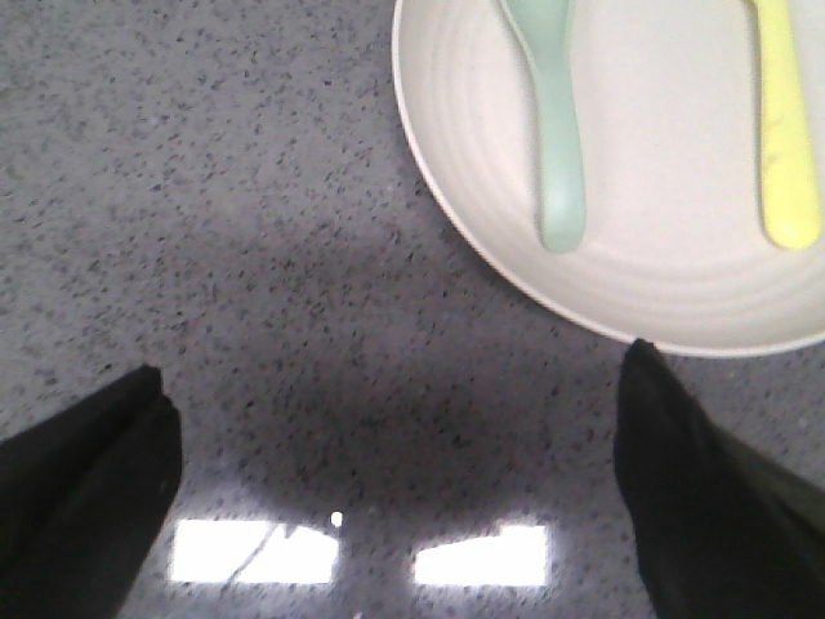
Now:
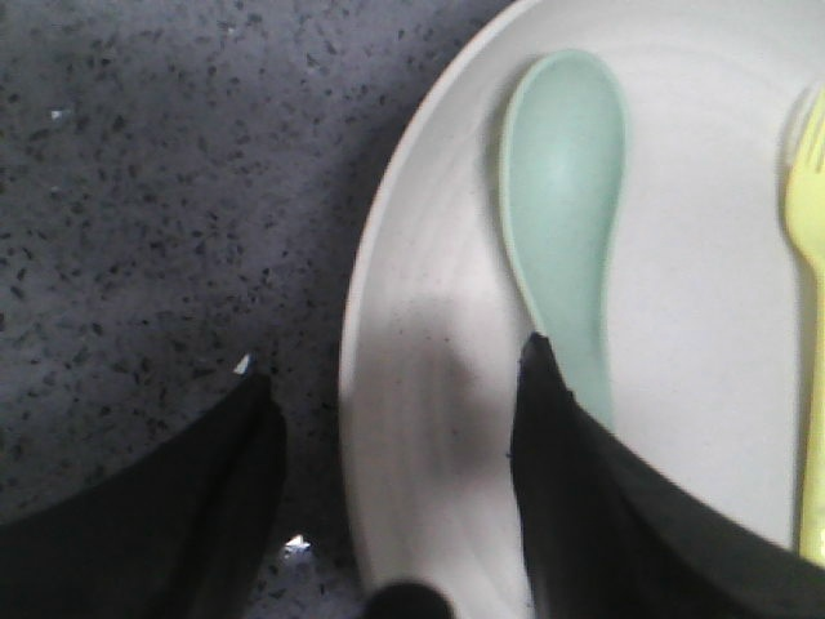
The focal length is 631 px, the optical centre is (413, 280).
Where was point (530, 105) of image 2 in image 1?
out of view
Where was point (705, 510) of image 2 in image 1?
on the gripper
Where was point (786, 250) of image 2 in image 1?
out of view
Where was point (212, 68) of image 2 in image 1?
out of view
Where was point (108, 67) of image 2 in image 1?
out of view
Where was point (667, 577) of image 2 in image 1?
on the gripper
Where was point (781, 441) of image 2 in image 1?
[745, 125]
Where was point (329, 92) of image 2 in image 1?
out of view
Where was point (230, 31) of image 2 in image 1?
out of view
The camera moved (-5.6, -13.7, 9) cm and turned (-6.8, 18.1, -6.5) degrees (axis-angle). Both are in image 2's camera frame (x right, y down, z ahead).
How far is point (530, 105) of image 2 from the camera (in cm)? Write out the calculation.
Same point in image 1: out of view, so can't triangulate
Depth: about 15.2 cm
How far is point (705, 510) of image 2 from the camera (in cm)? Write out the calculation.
Same point in image 1: it moves with the camera, so can't triangulate
Depth: about 7.8 cm
